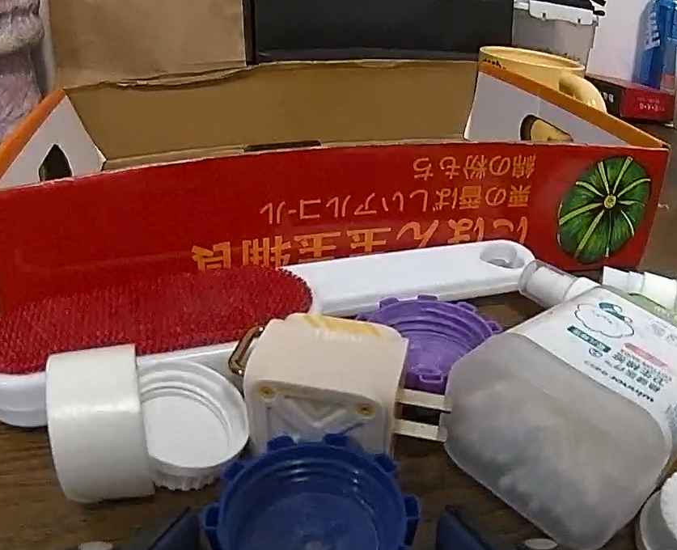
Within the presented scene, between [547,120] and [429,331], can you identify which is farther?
[547,120]

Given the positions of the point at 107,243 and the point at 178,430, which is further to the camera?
the point at 107,243

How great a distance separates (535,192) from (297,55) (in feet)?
1.173

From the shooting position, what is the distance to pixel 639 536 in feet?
0.499

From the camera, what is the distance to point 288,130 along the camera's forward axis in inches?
18.10

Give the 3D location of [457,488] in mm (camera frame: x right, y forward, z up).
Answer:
(37, 176, -65)

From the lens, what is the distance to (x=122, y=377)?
15.3 centimetres

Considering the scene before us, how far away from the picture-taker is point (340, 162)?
0.240 metres

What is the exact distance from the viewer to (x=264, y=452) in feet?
0.517

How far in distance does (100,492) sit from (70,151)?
27.0 centimetres

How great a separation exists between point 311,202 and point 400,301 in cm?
5.5

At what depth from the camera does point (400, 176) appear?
0.249m

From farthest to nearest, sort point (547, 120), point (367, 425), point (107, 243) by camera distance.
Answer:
point (547, 120) → point (107, 243) → point (367, 425)

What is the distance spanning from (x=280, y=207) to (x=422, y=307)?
2.75 inches

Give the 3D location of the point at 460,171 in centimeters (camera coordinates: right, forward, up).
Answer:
(5.2, 25.4, 4.5)

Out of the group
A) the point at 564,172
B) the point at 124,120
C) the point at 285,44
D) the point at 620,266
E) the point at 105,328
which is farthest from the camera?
the point at 285,44

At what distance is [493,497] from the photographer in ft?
0.567

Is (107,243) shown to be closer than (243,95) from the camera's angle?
Yes

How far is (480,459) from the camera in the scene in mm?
170

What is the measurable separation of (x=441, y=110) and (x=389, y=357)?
1.164 feet

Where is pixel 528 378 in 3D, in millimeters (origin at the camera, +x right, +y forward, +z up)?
(52, 158, -27)

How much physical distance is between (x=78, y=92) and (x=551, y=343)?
37.9 cm

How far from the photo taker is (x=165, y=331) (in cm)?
20.1
